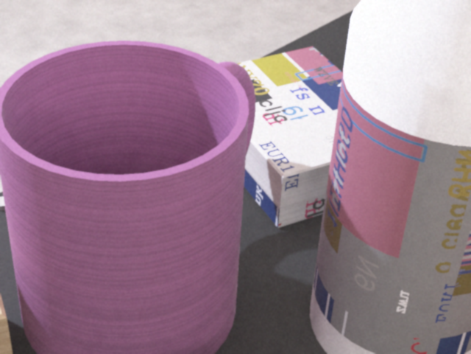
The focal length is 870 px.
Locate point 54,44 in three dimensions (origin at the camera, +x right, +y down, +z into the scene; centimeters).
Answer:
(-36.1, -26.4, 174.3)

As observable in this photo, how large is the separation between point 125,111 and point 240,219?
0.06 meters

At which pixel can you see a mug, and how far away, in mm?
[128,228], 259 mm

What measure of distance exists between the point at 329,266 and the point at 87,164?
10.2cm

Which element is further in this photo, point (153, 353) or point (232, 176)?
point (153, 353)

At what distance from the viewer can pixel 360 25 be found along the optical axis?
9.98 inches

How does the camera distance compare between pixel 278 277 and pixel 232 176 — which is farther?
pixel 278 277

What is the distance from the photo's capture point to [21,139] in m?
0.30

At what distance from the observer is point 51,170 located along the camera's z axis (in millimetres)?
250

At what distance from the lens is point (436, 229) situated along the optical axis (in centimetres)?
26.3

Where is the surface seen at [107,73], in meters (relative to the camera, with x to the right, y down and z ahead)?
(-0.046, -0.037, 0.315)

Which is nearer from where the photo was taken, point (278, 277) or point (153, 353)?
point (153, 353)

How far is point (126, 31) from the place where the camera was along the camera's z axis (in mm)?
1800

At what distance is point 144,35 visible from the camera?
5.870 ft

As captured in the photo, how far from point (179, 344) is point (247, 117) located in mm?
82

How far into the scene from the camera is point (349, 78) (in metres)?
0.26

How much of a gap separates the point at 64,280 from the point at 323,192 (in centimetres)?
13.7

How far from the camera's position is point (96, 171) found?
340mm
